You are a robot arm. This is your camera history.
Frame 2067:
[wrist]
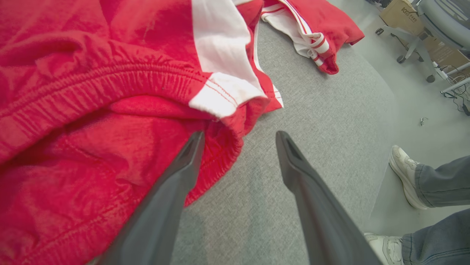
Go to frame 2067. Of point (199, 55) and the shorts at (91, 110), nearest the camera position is the shorts at (91, 110).
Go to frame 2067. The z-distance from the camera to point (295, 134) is 17.2 cm.
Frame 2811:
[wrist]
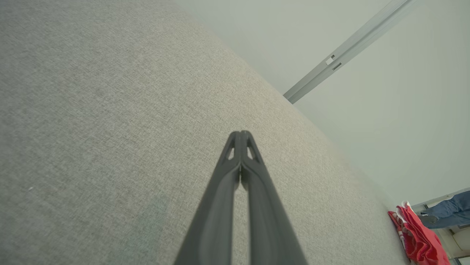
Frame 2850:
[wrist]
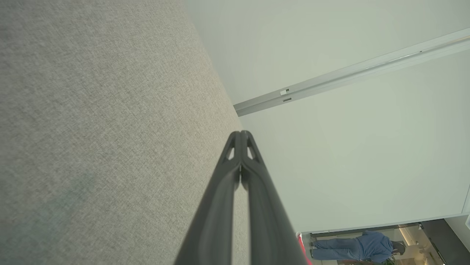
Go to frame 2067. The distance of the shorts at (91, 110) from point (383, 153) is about 31.4 cm.
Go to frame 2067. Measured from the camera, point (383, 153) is 23.6 cm away.
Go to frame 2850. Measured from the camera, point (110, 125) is 14.8 cm away.
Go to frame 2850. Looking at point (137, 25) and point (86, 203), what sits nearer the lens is point (86, 203).
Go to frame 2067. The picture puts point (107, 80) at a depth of 8.5 cm.
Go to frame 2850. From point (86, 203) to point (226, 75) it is 66.3 cm.
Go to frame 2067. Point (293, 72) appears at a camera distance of 21.4 cm.
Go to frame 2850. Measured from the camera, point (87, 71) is 14.2 cm away.
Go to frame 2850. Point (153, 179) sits 17.4 cm from the camera.
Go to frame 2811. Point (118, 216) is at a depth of 12.3 cm.
